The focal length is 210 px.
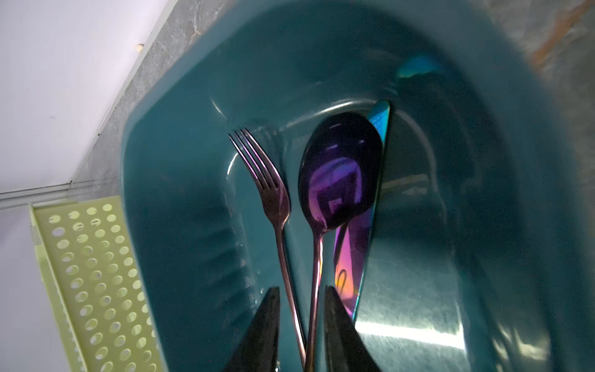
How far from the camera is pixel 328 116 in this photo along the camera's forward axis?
10.4cm

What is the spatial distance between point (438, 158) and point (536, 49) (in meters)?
0.041

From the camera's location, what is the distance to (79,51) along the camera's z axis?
0.731 ft

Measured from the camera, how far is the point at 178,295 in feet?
0.400

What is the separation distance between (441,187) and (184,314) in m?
0.150

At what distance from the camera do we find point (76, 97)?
0.933 ft

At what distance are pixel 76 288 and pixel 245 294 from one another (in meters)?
0.221

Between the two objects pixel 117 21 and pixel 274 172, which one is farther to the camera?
pixel 117 21

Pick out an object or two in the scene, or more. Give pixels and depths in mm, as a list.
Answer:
- fork [273, 199]: 133 mm
- knife blade [351, 251]: 113 mm

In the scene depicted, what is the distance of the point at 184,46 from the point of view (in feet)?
0.564

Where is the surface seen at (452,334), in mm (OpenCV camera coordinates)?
(68, 65, 93)

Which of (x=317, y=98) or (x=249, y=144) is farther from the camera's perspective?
(x=249, y=144)

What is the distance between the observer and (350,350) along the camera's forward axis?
0.198 ft

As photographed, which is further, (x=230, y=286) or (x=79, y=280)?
(x=79, y=280)

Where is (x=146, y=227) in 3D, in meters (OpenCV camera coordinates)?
(-0.084, 0.025, 0.113)

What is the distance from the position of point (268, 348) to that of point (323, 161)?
0.069 metres

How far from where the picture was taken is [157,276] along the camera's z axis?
0.380 ft

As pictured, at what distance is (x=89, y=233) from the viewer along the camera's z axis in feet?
0.836
